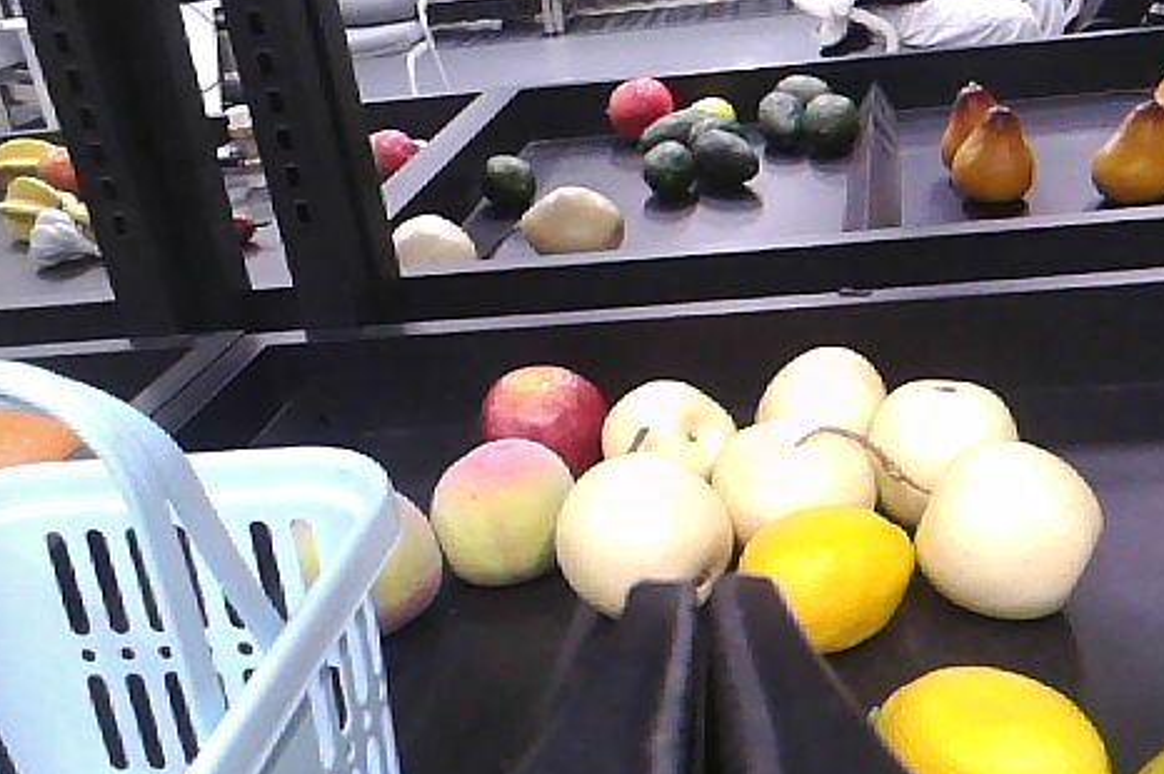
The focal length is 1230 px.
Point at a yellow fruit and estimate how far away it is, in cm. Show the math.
Location: (840, 563)
Opposite edges: (790, 515), (887, 619)
Size in pixels = √((887 - 790)² + (619 - 515)²) = 142 px
True size ≈ 6.4 cm
Depth = focal length · true size / size in pixels = 1230 · 6.4 / 142 = 55.4 cm
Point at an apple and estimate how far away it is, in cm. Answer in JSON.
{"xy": [545, 405], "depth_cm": 70.9}
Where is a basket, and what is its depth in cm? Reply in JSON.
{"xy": [136, 760], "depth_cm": 51.3}
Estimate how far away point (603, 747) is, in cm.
8.5
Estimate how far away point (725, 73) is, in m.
1.537
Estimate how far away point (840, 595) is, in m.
0.544
